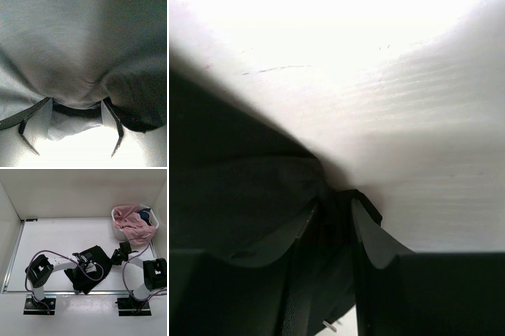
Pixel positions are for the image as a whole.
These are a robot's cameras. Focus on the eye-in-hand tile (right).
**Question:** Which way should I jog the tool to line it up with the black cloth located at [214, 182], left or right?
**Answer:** left

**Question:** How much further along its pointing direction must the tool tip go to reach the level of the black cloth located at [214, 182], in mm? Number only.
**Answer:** 10

